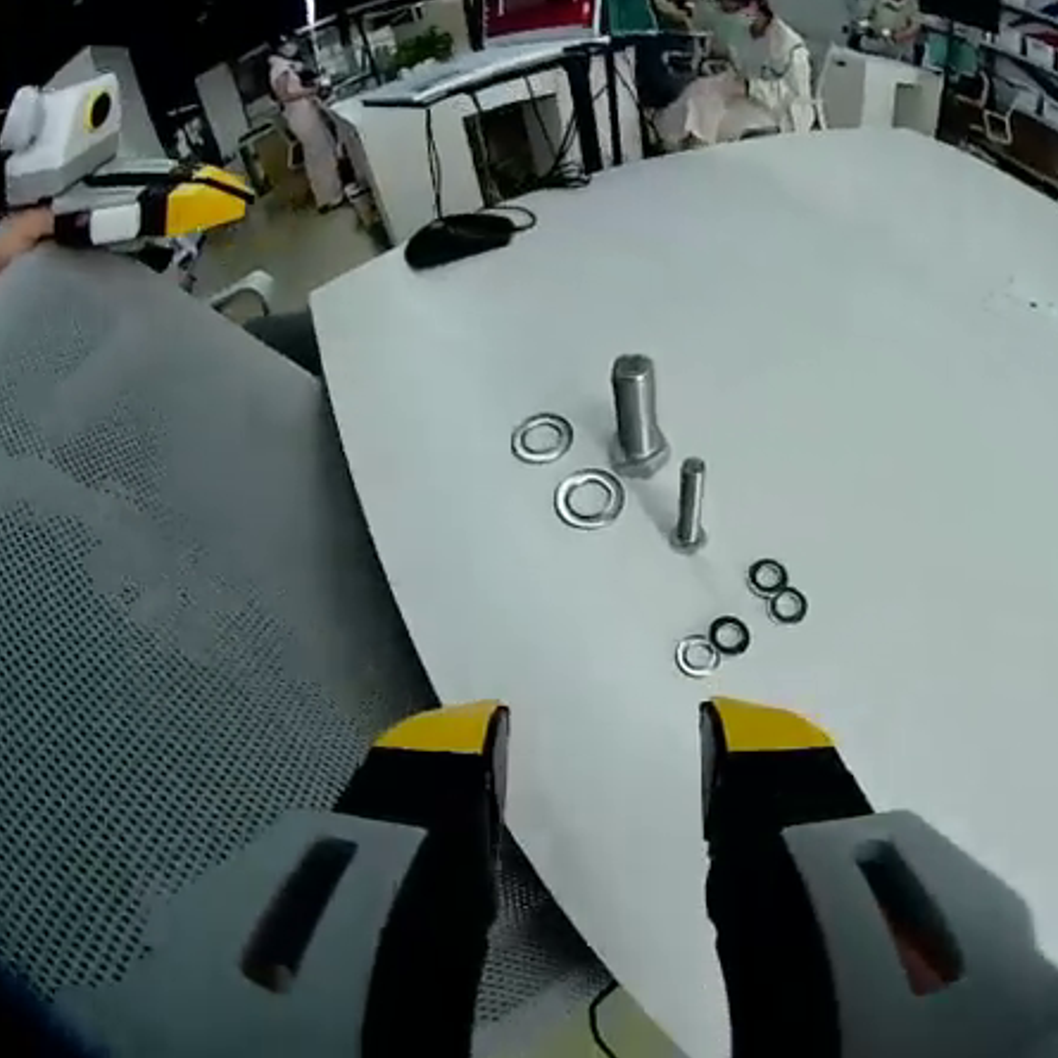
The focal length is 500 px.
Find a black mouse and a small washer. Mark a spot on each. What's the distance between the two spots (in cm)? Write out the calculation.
Black mouse: pixel (467, 234), depth ≈ 43.4 cm
Small washer: pixel (536, 455), depth ≈ 28.8 cm
Difference across the image ≈ 24.2 cm
Depth difference = 43.4 - 28.8 = 14.6 cm
Distance = sqrt(difference across the image^2 + depth difference^2) = sqrt(24.2^2 + 14.6^2) = 28.3 cm
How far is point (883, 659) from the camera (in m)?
0.193
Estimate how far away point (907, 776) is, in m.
0.159
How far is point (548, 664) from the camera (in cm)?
21.7
